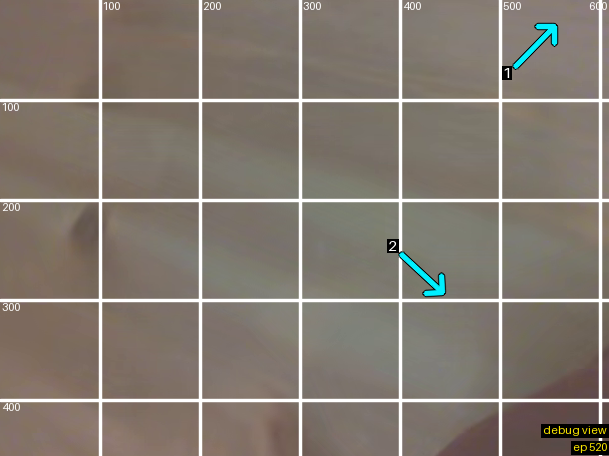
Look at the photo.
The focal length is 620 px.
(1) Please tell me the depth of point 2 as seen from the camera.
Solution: 26.0 cm from the camera.
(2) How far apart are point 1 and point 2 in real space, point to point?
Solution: Straight line: 11.6 cm.
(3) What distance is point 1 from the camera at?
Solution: Close to 24.8 cm.
